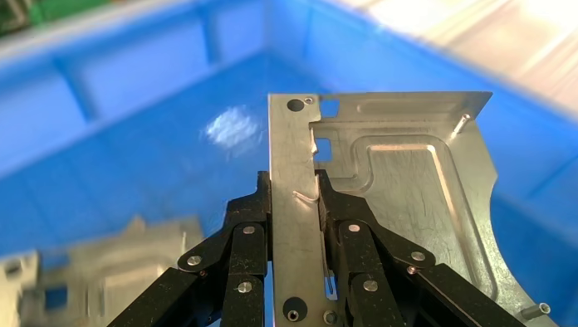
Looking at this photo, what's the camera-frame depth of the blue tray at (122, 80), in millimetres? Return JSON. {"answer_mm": 303}
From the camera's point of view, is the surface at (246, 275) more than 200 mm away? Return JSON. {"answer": false}
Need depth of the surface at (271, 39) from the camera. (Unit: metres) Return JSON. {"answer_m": 0.389}
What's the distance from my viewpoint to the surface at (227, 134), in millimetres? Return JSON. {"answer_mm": 319}
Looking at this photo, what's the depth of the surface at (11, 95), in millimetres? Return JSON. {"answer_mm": 248}
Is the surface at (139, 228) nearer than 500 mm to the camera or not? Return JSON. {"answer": true}
